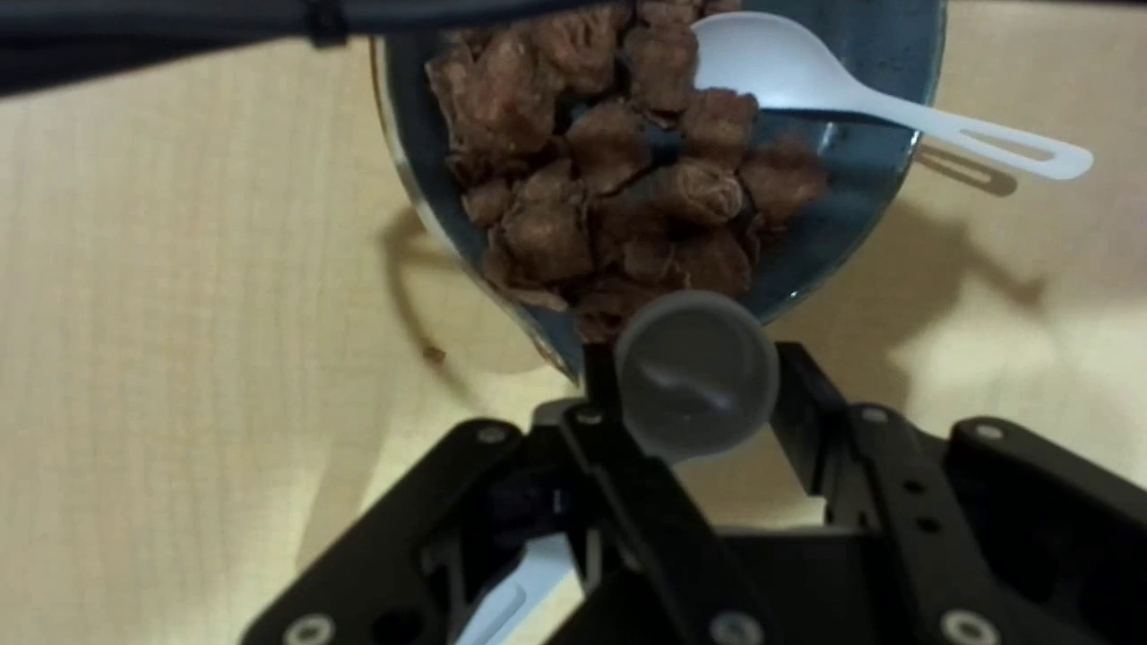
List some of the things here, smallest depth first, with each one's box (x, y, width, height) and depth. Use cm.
1. brown dried food chunk: [528, 4, 101, 91], 17.0 cm
2. brown dried food chunk: [457, 30, 99, 126], 18.2 cm
3. brown dried food chunk: [424, 47, 51, 101], 18.9 cm
4. brown dried food chunk: [481, 228, 87, 84], 19.8 cm
5. brown dried food chunk: [461, 177, 52, 51], 19.8 cm
6. brown dried food chunk: [501, 202, 93, 81], 19.9 cm
7. brown dried food chunk: [574, 275, 94, 68], 20.3 cm
8. brown dried food chunk: [624, 26, 74, 87], 20.3 cm
9. brown dried food chunk: [515, 159, 68, 46], 20.3 cm
10. brown dried food chunk: [565, 100, 87, 95], 20.7 cm
11. brown dried food chunk: [655, 159, 89, 68], 21.0 cm
12. white plastic utensil: [693, 12, 400, 168], 21.2 cm
13. brown dried food chunk: [680, 89, 79, 81], 21.6 cm
14. brown dried food chunk: [589, 185, 79, 85], 21.9 cm
15. brown dried food chunk: [675, 227, 76, 70], 22.3 cm
16. dark blue bowl: [375, 0, 571, 376], 22.5 cm
17. brown dried food chunk: [738, 142, 89, 85], 22.8 cm

